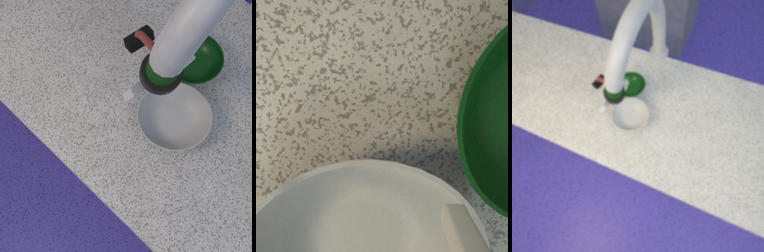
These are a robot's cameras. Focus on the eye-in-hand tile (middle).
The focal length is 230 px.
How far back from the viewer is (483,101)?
0.533 feet

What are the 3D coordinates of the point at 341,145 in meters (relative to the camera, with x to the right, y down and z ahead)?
(-0.028, 0.013, 0.158)

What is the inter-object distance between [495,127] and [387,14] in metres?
0.108

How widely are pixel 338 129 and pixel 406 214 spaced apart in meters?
0.081

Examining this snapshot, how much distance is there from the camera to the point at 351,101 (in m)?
0.153

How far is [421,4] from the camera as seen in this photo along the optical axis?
14.6 centimetres

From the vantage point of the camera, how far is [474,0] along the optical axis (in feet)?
0.496

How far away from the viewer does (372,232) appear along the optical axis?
172 mm

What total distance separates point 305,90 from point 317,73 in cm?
1.4

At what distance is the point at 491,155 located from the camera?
17.0cm

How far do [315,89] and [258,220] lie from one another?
0.085m

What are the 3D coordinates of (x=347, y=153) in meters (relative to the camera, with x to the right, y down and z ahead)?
(-0.025, 0.019, 0.160)

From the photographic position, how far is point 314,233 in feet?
0.541

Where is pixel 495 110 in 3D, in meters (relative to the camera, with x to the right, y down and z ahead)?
(0.079, -0.011, 0.165)

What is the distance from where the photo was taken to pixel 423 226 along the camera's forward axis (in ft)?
0.565

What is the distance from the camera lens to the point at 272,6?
5.26 inches
